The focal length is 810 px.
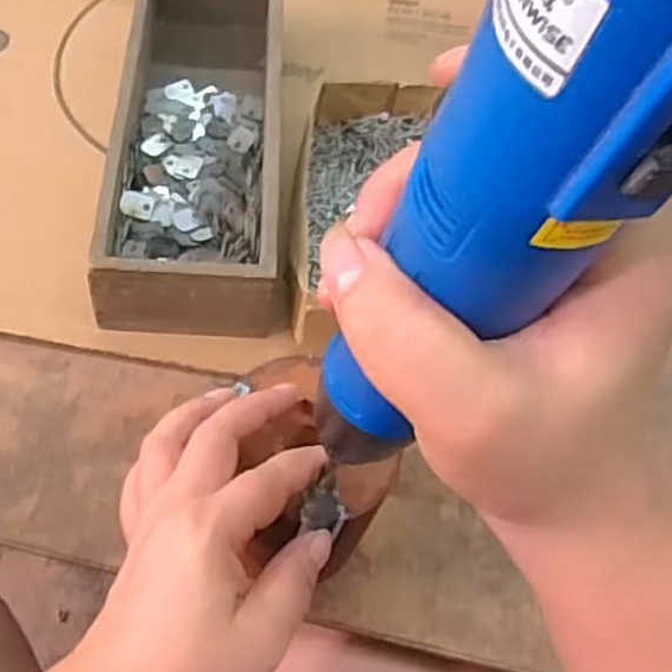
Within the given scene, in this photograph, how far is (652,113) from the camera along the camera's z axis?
4.90 inches

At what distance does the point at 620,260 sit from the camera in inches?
7.22

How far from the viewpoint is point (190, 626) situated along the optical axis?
0.27 meters

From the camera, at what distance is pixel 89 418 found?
44.6 centimetres

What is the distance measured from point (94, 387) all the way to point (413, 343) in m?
0.33

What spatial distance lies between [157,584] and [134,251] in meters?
0.23

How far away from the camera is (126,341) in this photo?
0.46 m

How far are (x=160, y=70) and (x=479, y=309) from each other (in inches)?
18.35

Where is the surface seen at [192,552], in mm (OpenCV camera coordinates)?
(-50, 74, 275)

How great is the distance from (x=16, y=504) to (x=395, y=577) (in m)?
0.20

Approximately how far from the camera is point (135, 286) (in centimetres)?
42.7

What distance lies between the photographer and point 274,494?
0.30 metres

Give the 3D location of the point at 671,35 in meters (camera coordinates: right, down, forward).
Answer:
(0.041, -0.039, 0.115)

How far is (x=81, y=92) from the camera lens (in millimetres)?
562

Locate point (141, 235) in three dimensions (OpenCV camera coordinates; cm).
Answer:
(-11.5, -5.9, 46.3)

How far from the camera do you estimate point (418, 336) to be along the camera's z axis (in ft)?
0.57
